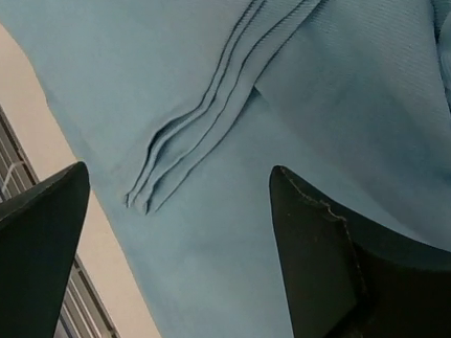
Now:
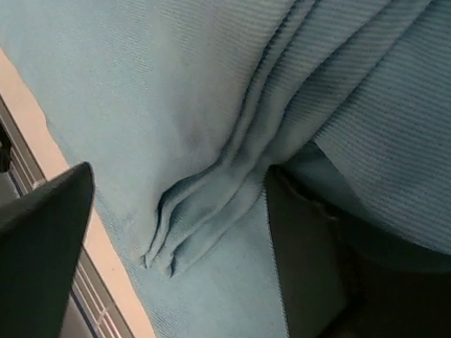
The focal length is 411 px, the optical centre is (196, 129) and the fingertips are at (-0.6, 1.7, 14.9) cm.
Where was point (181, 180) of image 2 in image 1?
[170, 122]
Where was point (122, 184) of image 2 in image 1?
[114, 142]
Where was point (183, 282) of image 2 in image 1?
[155, 215]
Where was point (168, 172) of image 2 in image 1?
[157, 122]
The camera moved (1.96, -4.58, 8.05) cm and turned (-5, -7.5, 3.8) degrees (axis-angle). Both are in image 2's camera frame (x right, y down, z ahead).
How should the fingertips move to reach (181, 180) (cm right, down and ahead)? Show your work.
Match in image 1: (170, 122)
Lens distortion: small
With the camera's turn undone = (170, 122) rotated by (5, 7.5, -3.8) degrees = (222, 86)
Disparity in y = 86 − 180 = -94 px
Pixels from centre = 86 − 129 = -43 px
Depth = (focal length × move down − pixels from centre × move ahead) / disparity = (411 × (-4.58) − (-43) × 8.05) / (-94) = (-1882.38 − (-346.15)) / (-94) = -1536.23 / (-94) = 16.3 cm
Right of the camera = (x − centre x) × depth / focal length = (181 − 196) × 16.3 / 411 = -0.6 cm
Down from the camera = (y − centre y) × depth / focal length = (180 − 129) × 16.3 / 411 = 2.0 cm
From the fingertips = (right, down, depth) − fingertips = (-0.6, 2.0, 16.3) − (-0.6, 1.7, 14.9) = (0.0, 0.3, 1.4) cm
Is that point where the fingertips would close? maybe
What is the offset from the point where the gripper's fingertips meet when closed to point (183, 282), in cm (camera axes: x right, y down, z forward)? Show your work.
Match in image 1: (155, 215)
Lens distortion: small
With the camera's turn undone = (155, 215) rotated by (5, 7.5, -3.8) degrees = (214, 179)
Disparity in y = 179 − 282 = -103 px
Pixels from centre = 179 − 129 = 50 px
Depth = (focal length × move down − pixels from centre × move ahead) / disparity = (411 × (-4.58) − 50 × 8.05) / (-103) = (-1882.38 − 402.5) / (-103) = -2284.88 / (-103) = 22.2 cm
Right of the camera = (x − centre x) × depth / focal length = (183 − 196) × 22.2 / 411 = -0.7 cm
Down from the camera = (y − centre y) × depth / focal length = (282 − 129) × 22.2 / 411 = 8.3 cm
From the fingertips = (right, down, depth) − fingertips = (-0.7, 8.3, 22.2) − (-0.6, 1.7, 14.9) = (-0.1, 6.6, 7.3) cm
Is that point where the fingertips would close? no
